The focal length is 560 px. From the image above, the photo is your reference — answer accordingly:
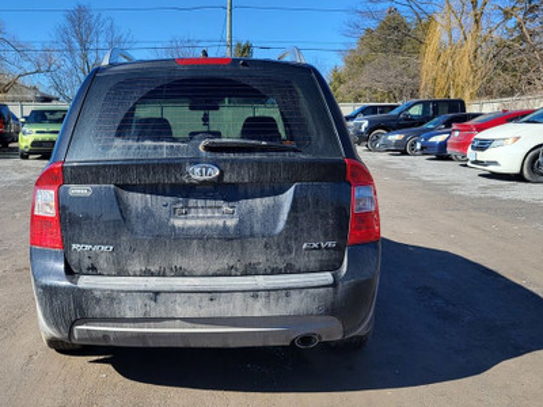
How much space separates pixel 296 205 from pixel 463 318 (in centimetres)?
211

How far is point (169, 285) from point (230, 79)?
4.01 feet

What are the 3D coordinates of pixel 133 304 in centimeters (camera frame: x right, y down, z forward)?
(-65, 48, 259)

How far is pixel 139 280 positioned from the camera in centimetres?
264

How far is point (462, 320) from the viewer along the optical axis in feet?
13.6

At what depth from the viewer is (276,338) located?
2.69m

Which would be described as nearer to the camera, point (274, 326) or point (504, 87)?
point (274, 326)

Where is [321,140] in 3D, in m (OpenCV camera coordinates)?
(0.25, -0.32, 2.90)

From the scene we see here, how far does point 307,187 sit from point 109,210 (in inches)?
38.2

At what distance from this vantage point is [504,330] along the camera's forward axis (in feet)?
13.1

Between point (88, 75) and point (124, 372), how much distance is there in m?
1.72

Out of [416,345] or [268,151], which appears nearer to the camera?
[268,151]

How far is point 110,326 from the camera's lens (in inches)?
103

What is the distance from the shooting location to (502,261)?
582cm

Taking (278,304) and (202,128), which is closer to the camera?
(278,304)

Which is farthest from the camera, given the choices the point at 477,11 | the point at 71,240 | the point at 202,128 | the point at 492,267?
the point at 477,11

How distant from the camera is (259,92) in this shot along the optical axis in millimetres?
3121

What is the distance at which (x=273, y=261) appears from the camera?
272 centimetres

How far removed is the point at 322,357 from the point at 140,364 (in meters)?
1.11

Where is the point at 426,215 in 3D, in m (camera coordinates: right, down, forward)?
(2.27, 0.18, 8.49)

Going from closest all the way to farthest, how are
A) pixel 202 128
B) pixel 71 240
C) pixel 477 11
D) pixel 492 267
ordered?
pixel 71 240, pixel 202 128, pixel 492 267, pixel 477 11

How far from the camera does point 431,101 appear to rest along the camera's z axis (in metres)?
23.3

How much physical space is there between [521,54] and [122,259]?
3312 centimetres
